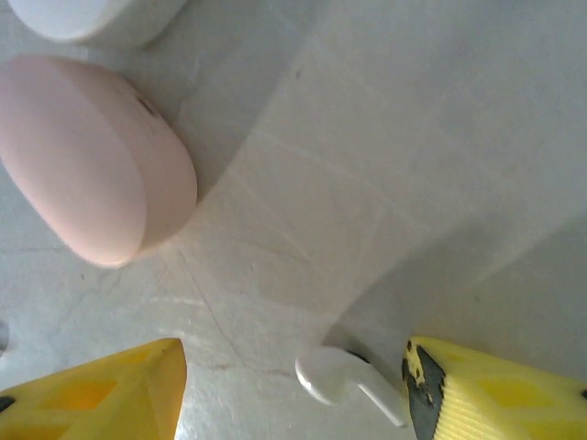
Side of the white case at (92, 16) the gripper is on (as seen in the image): right
Vertical direction of the closed pink case at (87, 174) from the white case at (92, 16) in the frame: down
With respect to the fingertips, the closed pink case at (87, 174) shows up on the left side of the frame.
